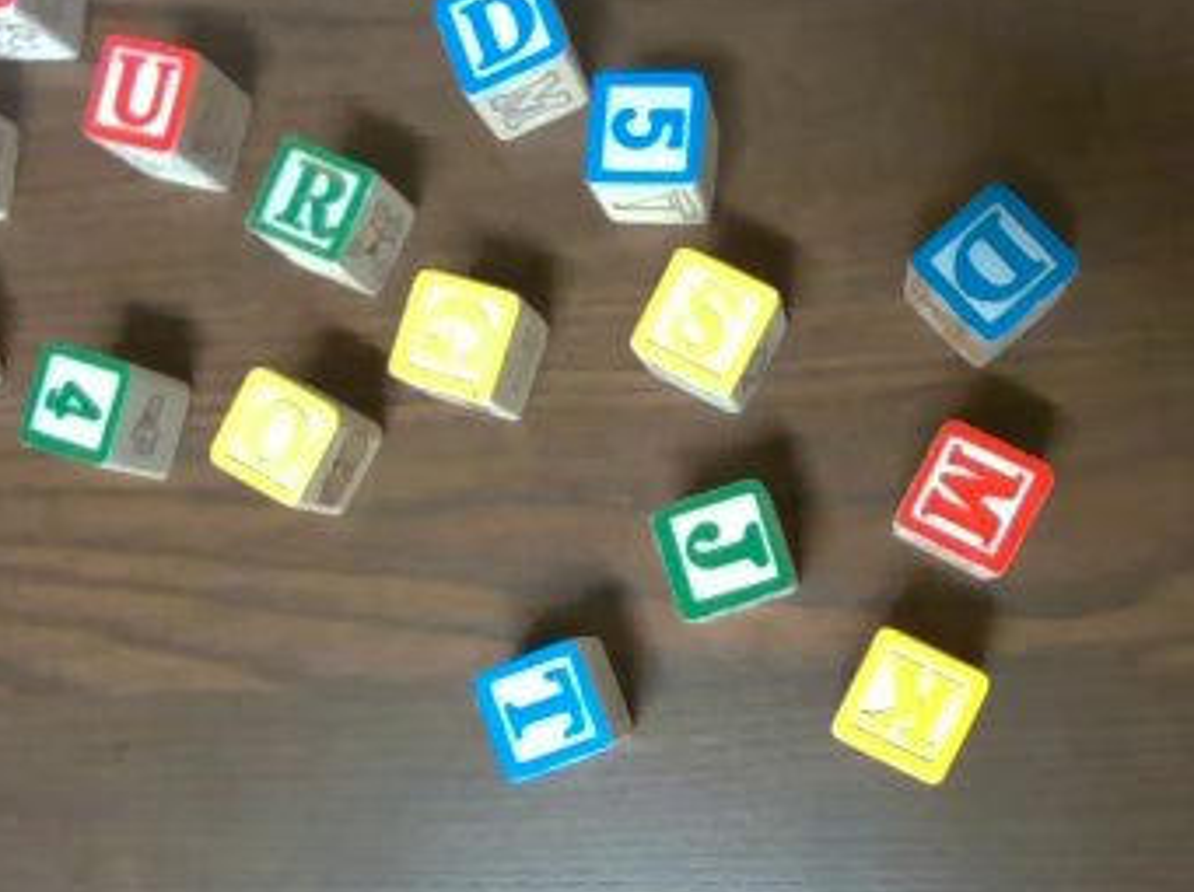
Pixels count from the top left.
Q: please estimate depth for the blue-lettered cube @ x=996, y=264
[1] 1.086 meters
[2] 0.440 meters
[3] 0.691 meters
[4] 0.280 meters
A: 4
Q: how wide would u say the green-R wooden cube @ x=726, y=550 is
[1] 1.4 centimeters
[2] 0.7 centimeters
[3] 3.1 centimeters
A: 3
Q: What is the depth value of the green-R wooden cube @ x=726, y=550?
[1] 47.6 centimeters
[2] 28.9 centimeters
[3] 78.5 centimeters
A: 2
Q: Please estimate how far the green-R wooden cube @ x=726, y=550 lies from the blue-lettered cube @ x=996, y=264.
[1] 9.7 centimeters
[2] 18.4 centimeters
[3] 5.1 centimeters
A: 1
